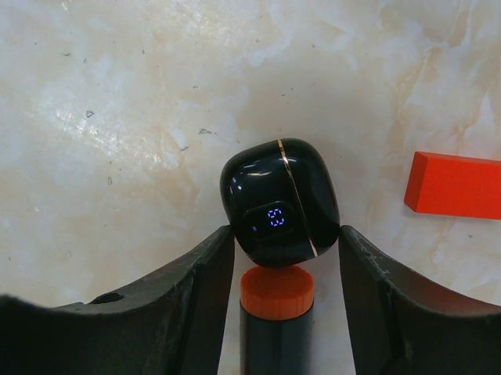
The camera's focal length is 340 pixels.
### how far forward along the gripper's axis is the small red block @ (x=459, y=187) relative to the finger tips
(in m) Digits only.
0.016

### How far do the fingertips need to slide left or right to match up with the small red block @ (x=459, y=187), in m? Digits only. Count right as positive.
+0.076

### i need the depth for the glossy black charging case @ (x=277, y=191)
(in m) Digits only.
0.127

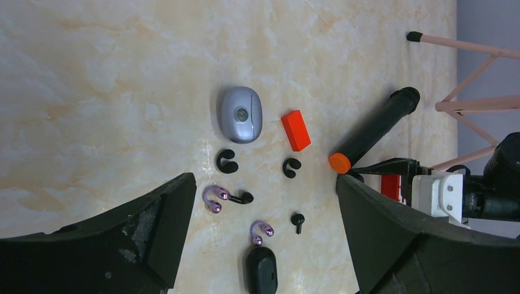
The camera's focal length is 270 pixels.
### how far forward along the gripper's axis is the glossy black oval charging case @ (x=260, y=260) relative to the finger tips
(in m) Digits only.
0.017

### How far do the fingertips need to slide left or right to match up with the glossy black oval charging case @ (x=260, y=260), in m? Digits only. Count right as positive.
-0.004

